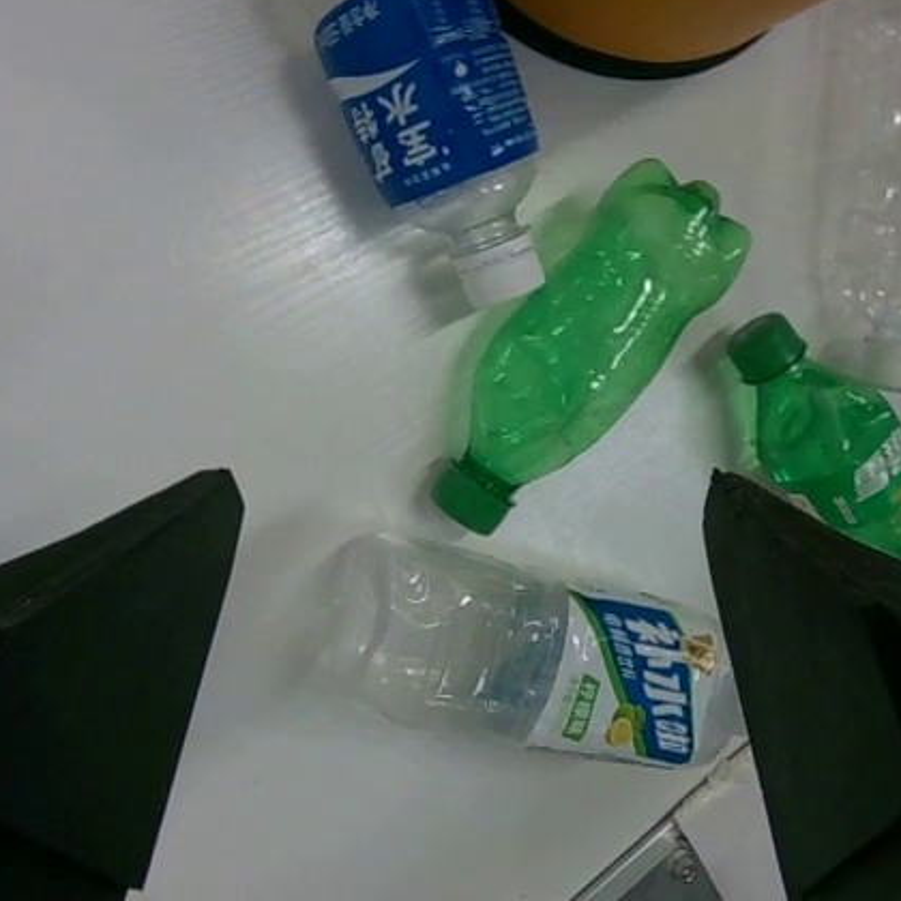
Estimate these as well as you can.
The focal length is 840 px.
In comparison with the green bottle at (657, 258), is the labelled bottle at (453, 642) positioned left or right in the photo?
left
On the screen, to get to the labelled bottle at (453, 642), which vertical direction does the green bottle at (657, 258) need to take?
down
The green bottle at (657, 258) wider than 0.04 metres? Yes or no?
yes
